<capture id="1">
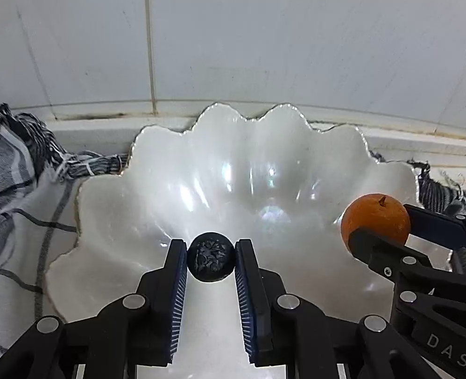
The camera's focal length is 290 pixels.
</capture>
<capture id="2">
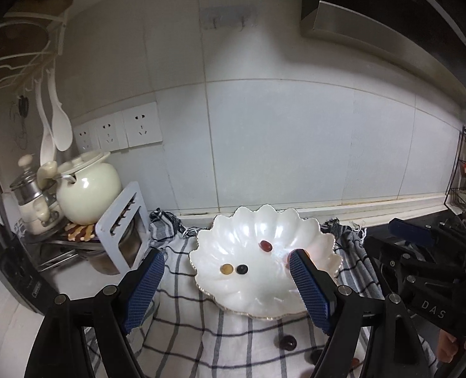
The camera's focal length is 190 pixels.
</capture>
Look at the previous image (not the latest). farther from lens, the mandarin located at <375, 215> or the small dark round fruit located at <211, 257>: The mandarin
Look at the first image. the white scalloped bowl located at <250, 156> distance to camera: 241 millimetres
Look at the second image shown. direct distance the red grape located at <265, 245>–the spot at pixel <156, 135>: 339 millimetres
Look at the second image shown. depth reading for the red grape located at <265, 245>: 406 millimetres
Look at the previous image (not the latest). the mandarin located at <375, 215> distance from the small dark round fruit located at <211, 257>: 101 millimetres
